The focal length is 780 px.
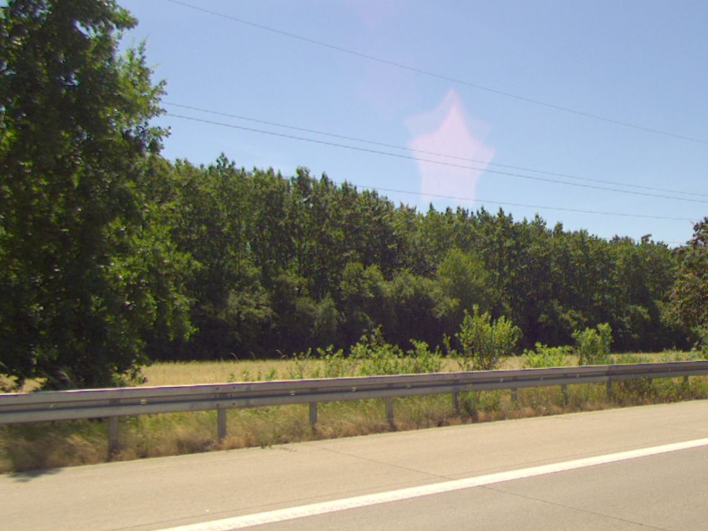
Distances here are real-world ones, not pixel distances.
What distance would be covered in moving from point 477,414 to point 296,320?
64553 millimetres

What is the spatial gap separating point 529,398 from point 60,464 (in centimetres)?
763

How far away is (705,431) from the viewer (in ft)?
33.1

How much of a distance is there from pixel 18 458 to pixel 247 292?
66.1 metres

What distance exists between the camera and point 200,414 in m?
10.4

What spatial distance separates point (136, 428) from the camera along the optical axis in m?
9.47

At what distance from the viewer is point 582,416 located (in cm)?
1172

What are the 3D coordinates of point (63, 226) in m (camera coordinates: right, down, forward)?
(-5.13, -0.64, 14.53)

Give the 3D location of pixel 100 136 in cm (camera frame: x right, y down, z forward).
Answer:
(-397, -193, 1296)

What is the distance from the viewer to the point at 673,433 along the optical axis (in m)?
9.86

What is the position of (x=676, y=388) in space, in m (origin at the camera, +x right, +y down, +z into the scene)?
(6.42, 2.34, 14.92)

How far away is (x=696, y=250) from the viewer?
99.5ft

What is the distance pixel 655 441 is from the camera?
9257 mm

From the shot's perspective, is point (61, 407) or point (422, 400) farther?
point (422, 400)

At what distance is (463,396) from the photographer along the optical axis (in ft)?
39.7

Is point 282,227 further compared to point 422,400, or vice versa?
point 282,227

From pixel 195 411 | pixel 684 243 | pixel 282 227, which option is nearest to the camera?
pixel 195 411

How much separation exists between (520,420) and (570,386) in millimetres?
2674

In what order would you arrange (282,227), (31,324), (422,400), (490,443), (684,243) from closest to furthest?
(490,443) → (422,400) → (31,324) → (684,243) → (282,227)

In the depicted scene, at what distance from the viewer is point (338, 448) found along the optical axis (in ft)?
29.5

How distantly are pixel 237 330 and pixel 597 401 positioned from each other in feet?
200

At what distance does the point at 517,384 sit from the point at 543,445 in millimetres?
3872

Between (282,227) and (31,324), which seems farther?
(282,227)
